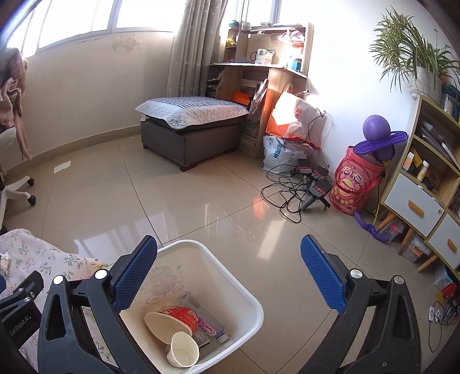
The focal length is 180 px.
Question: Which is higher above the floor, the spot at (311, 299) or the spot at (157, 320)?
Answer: It's the spot at (157, 320).

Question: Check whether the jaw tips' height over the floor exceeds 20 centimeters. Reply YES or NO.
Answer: YES

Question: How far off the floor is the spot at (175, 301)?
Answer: It's 4.3 centimeters up.

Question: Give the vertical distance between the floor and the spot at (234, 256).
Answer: It's 0.0 centimeters up.

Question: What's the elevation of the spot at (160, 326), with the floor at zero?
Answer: Its height is 11.5 centimeters.

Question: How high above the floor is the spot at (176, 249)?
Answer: Its height is 25.8 centimeters.

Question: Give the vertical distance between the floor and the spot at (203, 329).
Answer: Its height is 5.2 centimeters.

